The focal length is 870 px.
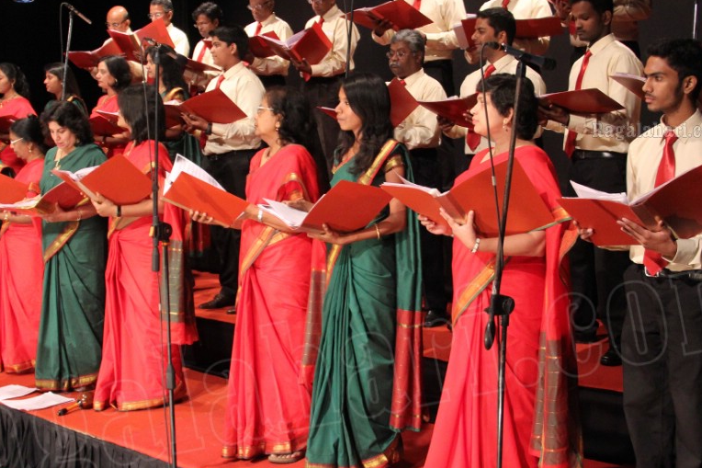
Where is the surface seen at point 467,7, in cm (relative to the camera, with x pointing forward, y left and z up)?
(623, -83, 162)

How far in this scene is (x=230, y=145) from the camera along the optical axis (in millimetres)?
5053

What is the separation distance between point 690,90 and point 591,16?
4.05 feet

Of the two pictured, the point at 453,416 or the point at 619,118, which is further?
the point at 619,118

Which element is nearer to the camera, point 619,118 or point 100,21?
point 619,118

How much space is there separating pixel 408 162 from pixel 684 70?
975mm

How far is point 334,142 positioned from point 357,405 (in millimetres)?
2990

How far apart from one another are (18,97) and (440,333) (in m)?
3.52

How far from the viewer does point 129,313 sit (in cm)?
404

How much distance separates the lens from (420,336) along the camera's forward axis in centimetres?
313

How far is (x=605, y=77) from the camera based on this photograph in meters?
3.63

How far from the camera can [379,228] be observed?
10.2ft

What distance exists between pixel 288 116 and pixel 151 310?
1231 mm

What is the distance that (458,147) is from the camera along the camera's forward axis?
21.2ft

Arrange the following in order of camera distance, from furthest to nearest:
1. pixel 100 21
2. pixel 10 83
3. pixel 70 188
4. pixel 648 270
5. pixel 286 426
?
1. pixel 100 21
2. pixel 10 83
3. pixel 70 188
4. pixel 286 426
5. pixel 648 270

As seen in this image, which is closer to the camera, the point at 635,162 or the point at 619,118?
the point at 635,162

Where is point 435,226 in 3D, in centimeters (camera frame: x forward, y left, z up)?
(267, -26, 2)

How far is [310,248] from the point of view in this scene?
3444 mm

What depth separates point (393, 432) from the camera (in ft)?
10.4

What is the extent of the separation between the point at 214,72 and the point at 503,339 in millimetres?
3007

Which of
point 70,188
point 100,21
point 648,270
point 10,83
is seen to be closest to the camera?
point 648,270

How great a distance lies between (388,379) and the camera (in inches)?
123

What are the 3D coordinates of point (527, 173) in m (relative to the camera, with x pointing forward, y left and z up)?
(2.65, -0.54, 0.18)
